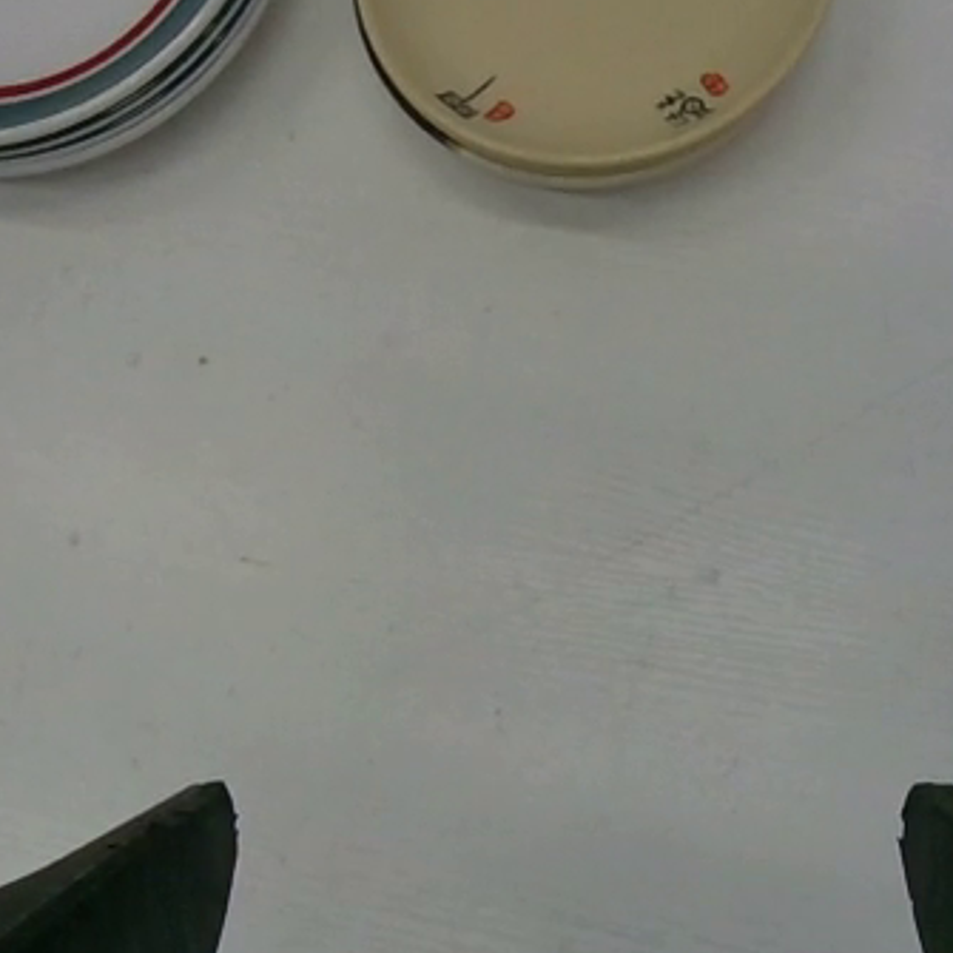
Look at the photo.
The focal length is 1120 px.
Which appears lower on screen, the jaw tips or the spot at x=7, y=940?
the spot at x=7, y=940

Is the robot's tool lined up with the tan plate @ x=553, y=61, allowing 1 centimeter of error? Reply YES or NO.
NO

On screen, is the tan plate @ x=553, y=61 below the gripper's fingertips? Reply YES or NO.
NO

